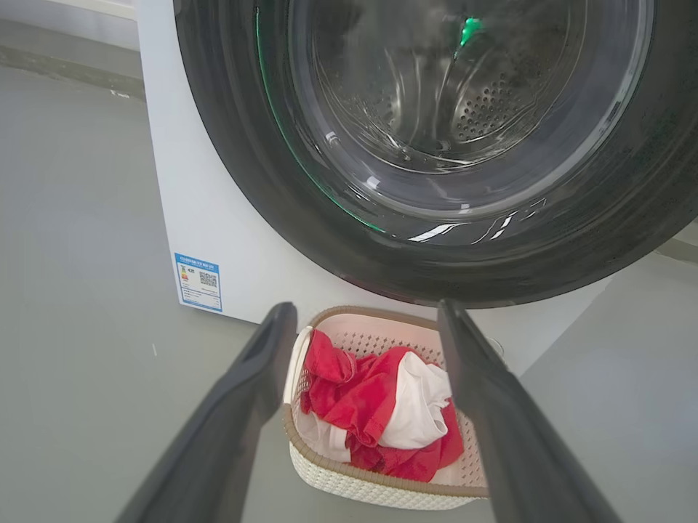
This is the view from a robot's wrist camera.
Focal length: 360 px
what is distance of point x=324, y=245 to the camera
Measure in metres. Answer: Close to 0.433 metres.
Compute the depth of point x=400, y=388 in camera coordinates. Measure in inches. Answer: Depth: 17.3 inches.
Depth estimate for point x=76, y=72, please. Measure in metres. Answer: Roughly 1.186 metres from the viewpoint.
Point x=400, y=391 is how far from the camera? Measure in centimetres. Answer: Roughly 43.8 centimetres from the viewpoint.
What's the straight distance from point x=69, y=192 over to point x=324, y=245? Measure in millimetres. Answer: Straight line: 747 millimetres.
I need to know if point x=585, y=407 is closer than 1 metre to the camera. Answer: Yes.
